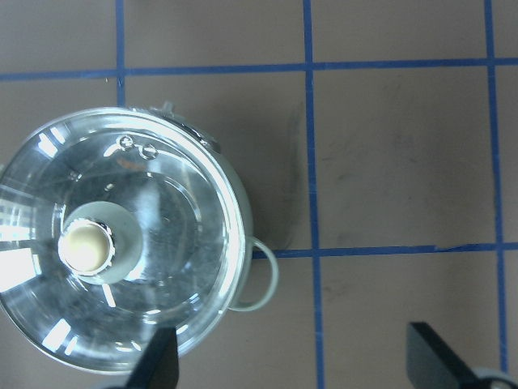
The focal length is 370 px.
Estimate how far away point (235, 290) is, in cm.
34.9
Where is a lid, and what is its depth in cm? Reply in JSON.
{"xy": [123, 243], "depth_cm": 30.4}
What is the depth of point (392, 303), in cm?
48.2
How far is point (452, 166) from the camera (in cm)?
48.2
